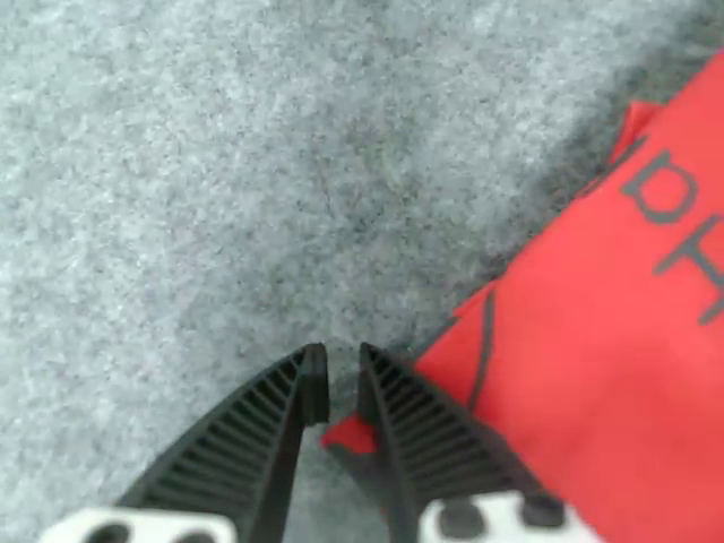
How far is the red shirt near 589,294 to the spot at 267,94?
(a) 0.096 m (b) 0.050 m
a
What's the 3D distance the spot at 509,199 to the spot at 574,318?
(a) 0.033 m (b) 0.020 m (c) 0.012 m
a
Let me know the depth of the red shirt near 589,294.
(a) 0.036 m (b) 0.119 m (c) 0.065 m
b
